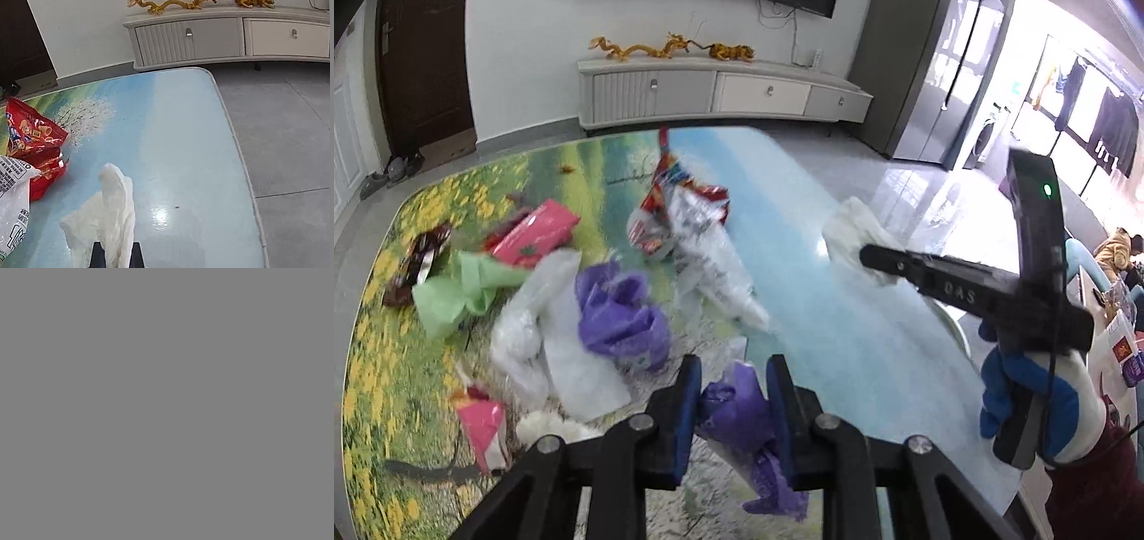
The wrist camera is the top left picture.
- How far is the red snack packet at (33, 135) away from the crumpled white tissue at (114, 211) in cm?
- Roughly 16.5 centimeters.
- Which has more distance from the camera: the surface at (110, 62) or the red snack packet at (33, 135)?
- The surface at (110, 62).
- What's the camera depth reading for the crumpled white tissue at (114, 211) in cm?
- Roughly 10.7 centimeters.
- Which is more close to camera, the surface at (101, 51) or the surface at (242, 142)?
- The surface at (242, 142).
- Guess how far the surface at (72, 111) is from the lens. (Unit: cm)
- Roughly 34.0 centimeters.
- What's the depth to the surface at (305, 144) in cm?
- Roughly 91.9 centimeters.
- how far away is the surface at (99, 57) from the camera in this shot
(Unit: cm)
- Roughly 164.2 centimeters.
